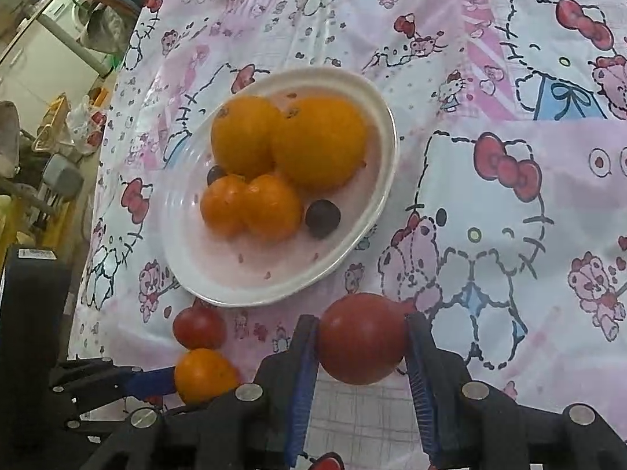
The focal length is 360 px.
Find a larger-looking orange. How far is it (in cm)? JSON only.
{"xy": [319, 135], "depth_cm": 20.8}
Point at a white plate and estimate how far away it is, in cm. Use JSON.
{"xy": [242, 271], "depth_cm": 24.1}
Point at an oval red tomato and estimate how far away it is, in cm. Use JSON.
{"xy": [362, 331], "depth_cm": 11.2}
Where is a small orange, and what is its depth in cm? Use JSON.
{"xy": [204, 373], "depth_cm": 18.9}
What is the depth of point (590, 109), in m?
0.185
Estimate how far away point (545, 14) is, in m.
0.217
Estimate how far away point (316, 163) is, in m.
0.213
